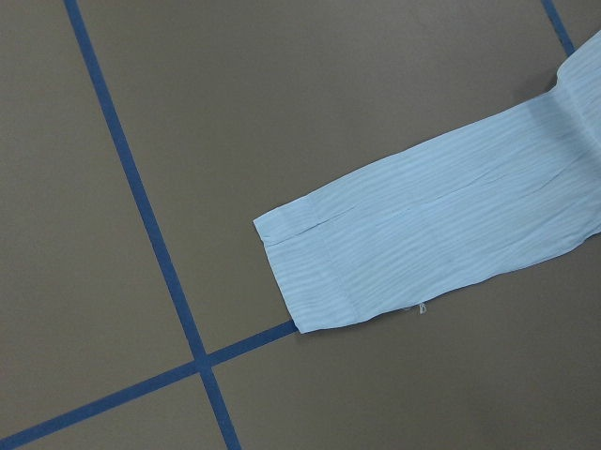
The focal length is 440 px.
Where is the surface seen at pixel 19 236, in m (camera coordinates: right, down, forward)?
(-0.220, 0.007, 0.341)

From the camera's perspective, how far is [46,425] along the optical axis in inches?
12.84

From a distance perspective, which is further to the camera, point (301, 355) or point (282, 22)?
point (282, 22)

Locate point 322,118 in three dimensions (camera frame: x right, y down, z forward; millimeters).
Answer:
(18, -92, 369)

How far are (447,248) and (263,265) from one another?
5.98 inches

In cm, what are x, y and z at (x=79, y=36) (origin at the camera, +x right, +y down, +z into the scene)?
(-18.5, -16.0, 36.3)

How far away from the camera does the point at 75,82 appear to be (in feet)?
1.174

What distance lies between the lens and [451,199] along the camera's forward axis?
1.202 ft

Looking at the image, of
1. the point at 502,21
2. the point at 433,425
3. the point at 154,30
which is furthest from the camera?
the point at 502,21

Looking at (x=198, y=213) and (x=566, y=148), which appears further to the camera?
(x=566, y=148)

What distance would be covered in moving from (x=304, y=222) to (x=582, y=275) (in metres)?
0.239

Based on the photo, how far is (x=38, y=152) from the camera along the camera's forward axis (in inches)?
13.74

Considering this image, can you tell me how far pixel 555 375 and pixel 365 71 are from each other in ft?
0.977

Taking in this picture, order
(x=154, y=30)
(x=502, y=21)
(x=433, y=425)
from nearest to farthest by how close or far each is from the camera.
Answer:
(x=433, y=425)
(x=154, y=30)
(x=502, y=21)

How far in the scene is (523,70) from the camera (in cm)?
38.7

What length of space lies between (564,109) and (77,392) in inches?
18.34

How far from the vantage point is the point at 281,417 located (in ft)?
1.111

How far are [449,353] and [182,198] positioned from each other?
0.249 metres

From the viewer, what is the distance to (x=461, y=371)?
0.351 meters

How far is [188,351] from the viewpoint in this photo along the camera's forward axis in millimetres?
339

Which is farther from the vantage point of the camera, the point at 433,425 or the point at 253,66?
the point at 253,66

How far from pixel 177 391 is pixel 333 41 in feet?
1.034

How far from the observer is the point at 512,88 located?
38.4 centimetres
